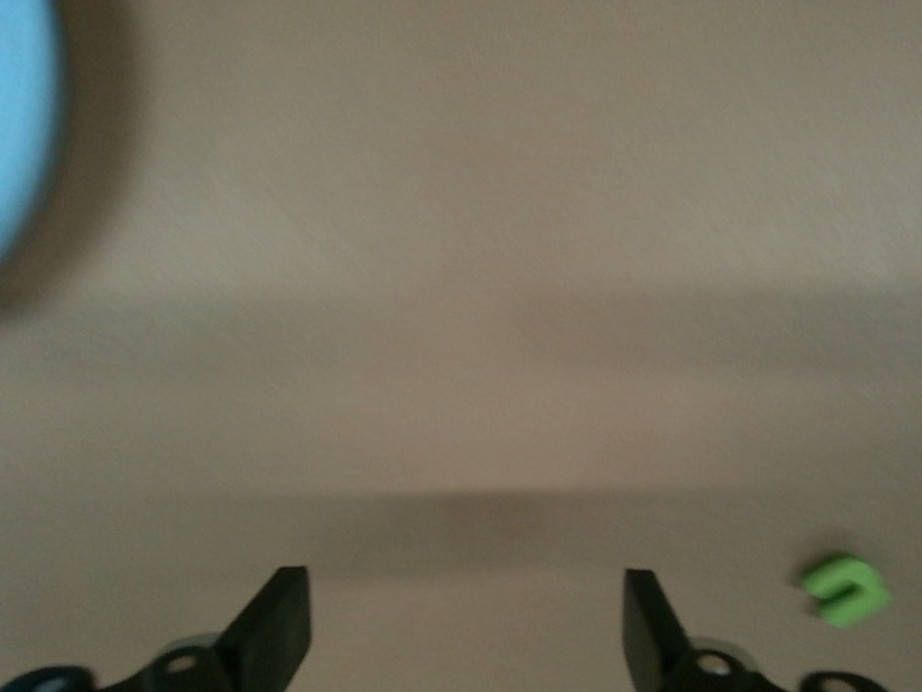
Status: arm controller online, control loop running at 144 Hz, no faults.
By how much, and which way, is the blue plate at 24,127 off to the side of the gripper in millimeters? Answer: 140 millimeters to the left
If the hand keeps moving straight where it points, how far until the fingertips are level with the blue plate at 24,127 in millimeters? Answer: 36 millimeters
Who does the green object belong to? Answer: I can't tell from the photo who owns it.
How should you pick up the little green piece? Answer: I should line my fingers up with its opposite sides, lower slowly and close them gently around it.
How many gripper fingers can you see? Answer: Two
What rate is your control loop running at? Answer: My control loop is running at 144 Hz.
